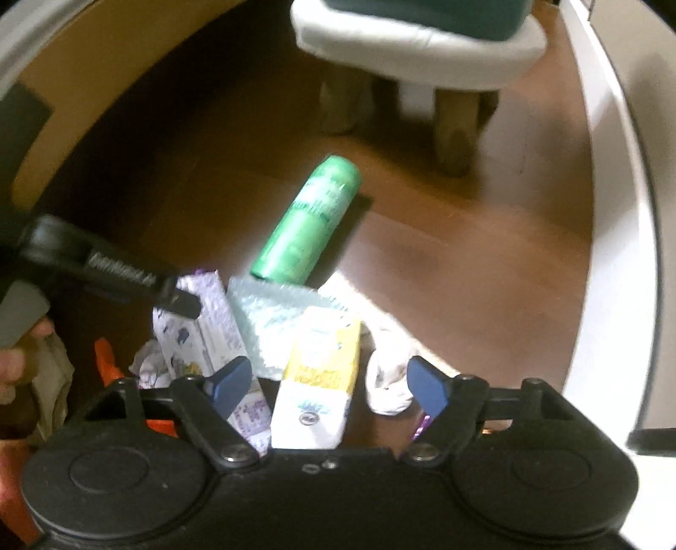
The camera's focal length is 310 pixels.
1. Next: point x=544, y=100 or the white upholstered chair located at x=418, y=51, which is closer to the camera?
Looks like the white upholstered chair located at x=418, y=51.
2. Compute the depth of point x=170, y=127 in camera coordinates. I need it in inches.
Estimated at 17.8 in.
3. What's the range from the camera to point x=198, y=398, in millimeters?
It's 78 mm away.
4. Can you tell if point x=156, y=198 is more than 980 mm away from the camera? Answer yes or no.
No.
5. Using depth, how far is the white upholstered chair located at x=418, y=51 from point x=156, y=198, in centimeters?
39.4 cm
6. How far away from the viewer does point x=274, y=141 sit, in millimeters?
Roughly 403 mm.
